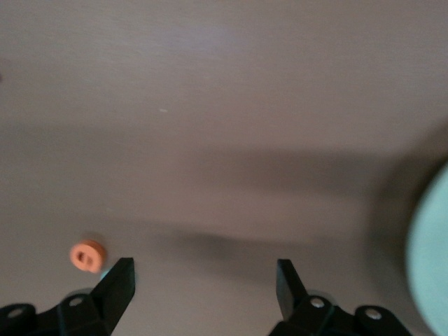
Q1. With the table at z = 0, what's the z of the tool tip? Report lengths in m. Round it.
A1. The tips are 0.05 m up.

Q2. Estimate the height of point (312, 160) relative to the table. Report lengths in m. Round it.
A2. It's 0.00 m up.

